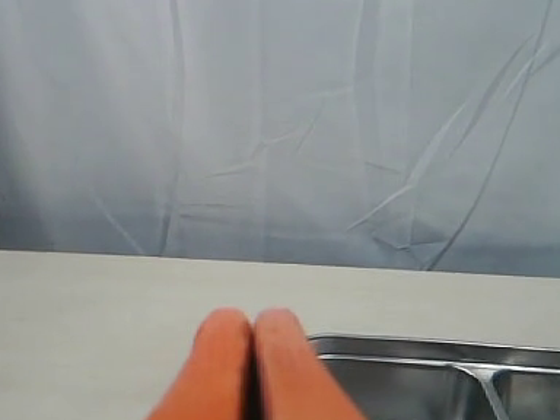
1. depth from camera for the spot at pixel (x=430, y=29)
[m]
0.697
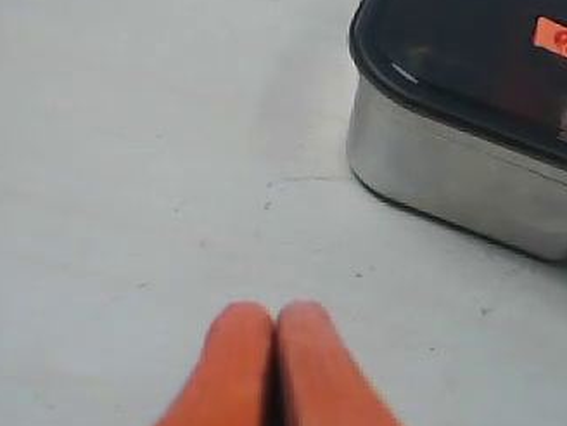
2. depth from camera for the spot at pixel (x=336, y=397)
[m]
0.092
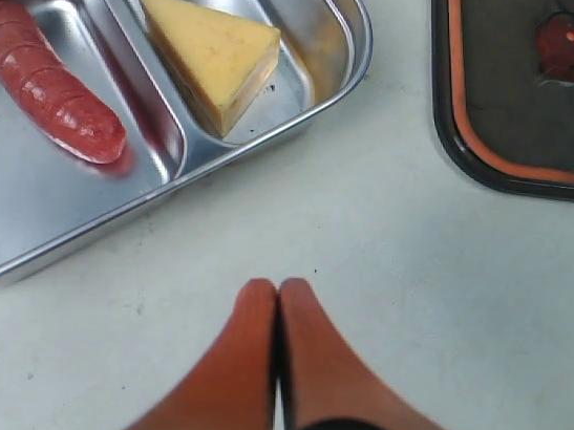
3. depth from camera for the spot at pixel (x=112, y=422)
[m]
0.219
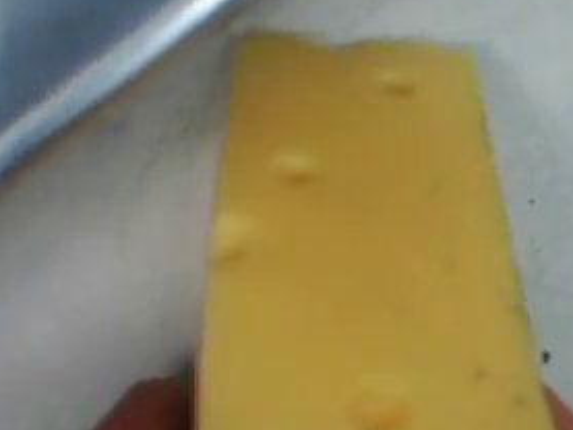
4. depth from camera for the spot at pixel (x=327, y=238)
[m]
0.108
